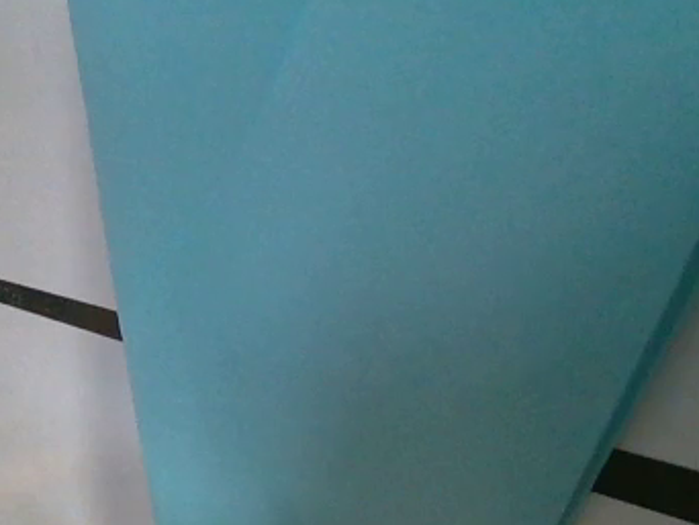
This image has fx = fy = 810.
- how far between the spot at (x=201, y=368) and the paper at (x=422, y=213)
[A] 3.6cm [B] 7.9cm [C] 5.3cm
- A
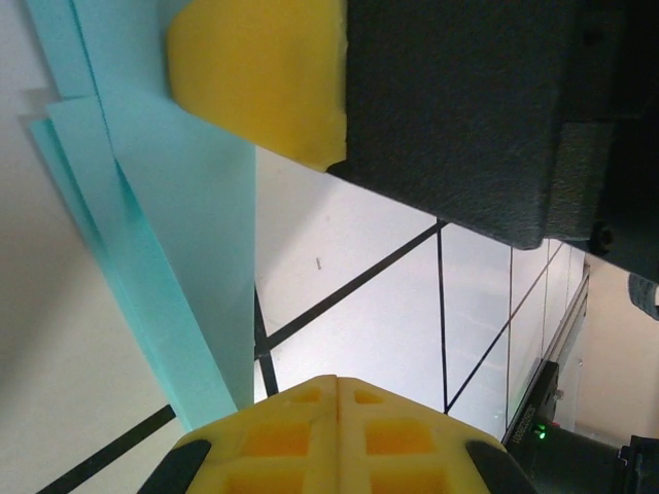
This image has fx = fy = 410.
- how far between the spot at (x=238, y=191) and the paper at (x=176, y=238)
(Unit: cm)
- 1.8cm
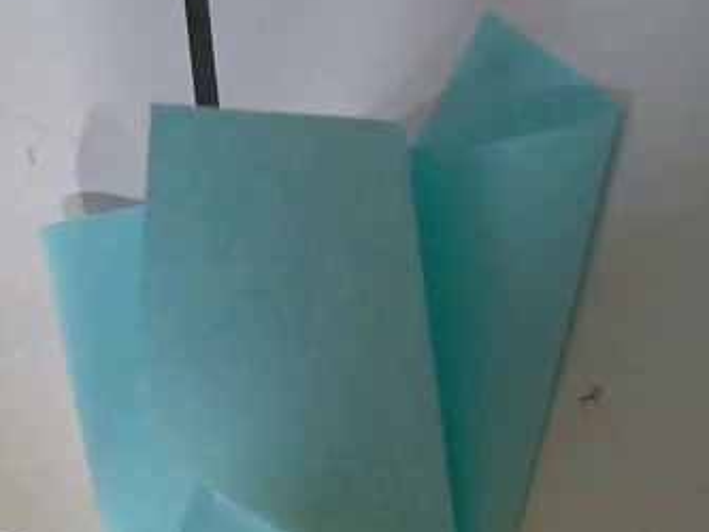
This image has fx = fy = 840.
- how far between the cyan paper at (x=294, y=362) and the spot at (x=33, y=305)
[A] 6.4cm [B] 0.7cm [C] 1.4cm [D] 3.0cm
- A
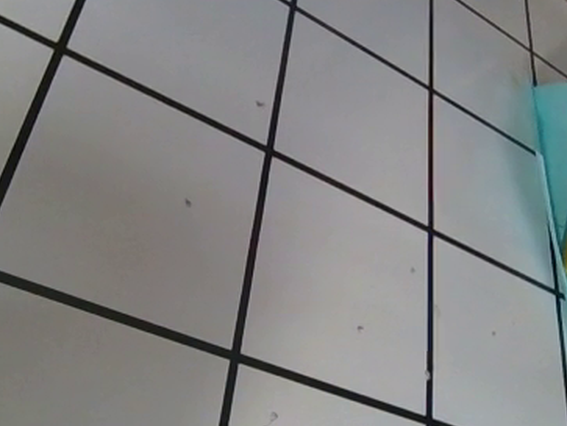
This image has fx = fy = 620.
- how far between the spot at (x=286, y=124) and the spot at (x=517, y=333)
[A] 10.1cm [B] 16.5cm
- B
